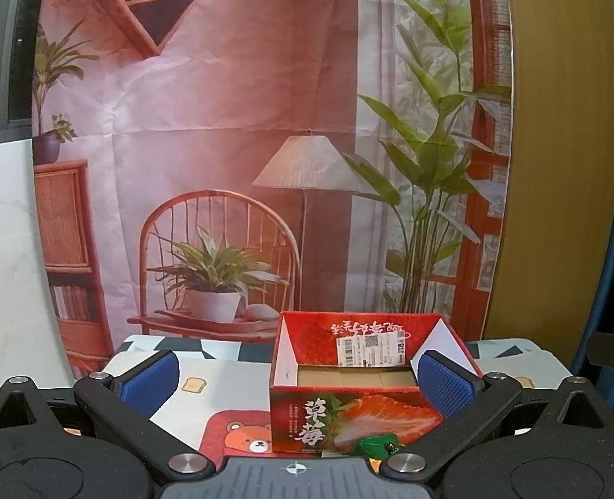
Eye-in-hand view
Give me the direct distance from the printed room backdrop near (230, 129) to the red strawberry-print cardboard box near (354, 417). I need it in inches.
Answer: around 25.0 inches
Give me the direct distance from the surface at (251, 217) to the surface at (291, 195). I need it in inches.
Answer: around 4.1 inches
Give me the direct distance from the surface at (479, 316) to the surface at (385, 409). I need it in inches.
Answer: around 22.4 inches
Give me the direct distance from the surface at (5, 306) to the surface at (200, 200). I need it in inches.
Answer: around 31.0 inches
